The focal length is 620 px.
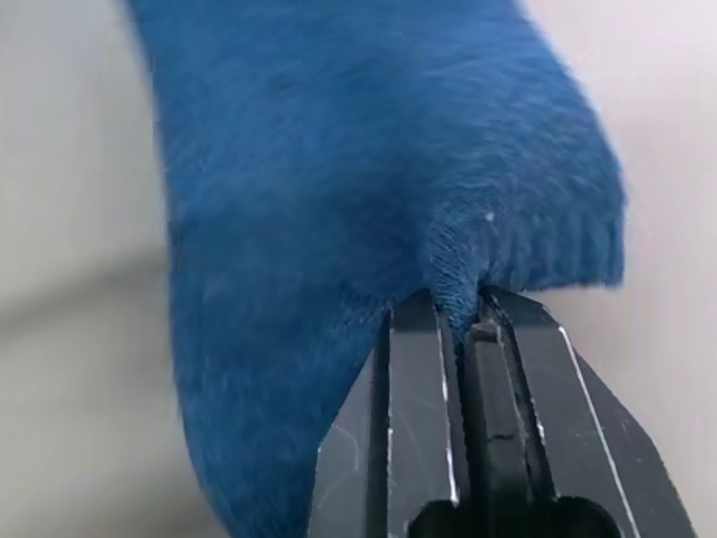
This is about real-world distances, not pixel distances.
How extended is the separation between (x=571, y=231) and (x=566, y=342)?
31 millimetres

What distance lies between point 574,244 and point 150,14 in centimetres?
9.4

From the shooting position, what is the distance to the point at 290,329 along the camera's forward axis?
0.097 metres

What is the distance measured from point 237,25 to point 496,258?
0.071m

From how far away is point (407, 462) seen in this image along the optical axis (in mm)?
61

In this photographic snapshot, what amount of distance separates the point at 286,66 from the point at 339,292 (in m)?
0.048

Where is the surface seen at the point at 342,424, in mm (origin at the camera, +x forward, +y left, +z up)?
(66, 2, -17)

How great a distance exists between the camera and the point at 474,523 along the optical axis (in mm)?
61

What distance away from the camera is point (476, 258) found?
90 mm

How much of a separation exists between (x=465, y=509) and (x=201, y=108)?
87 millimetres

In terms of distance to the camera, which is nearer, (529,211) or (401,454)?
(401,454)

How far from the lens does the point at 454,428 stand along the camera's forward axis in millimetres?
64

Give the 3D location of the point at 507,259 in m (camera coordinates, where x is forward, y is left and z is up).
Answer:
(0.094, -0.023, 0.001)

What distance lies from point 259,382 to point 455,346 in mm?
31

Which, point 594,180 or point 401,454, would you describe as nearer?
point 401,454

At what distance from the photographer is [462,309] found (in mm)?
85

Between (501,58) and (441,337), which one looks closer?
(441,337)

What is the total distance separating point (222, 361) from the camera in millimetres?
97

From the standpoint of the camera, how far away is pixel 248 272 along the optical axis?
10.2cm

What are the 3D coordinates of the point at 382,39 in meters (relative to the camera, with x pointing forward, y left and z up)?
(0.116, -0.005, 0.044)

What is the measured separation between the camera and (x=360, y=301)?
0.310ft
